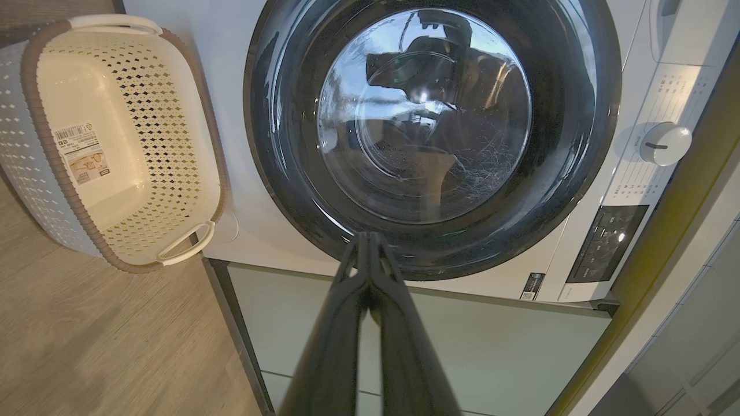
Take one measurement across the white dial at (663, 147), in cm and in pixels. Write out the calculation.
Physical size ≈ 5.4 cm
Edges: (657, 165), (673, 122)
Size in the image = sqrt((673 - 657)^2 + (165 - 122)^2) = 46 px
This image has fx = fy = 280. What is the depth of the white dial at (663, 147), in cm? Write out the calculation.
Depth = focal length * physical size / size in the image = 280 * 5.4 / 46 = 32.9 cm
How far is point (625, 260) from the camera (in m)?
0.442
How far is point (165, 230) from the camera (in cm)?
42.9
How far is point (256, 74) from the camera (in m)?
0.380
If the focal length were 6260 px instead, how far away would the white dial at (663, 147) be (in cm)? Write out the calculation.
Depth = focal length * physical size / size in the image = 6260 * 5.4 / 46 = 734.9 cm
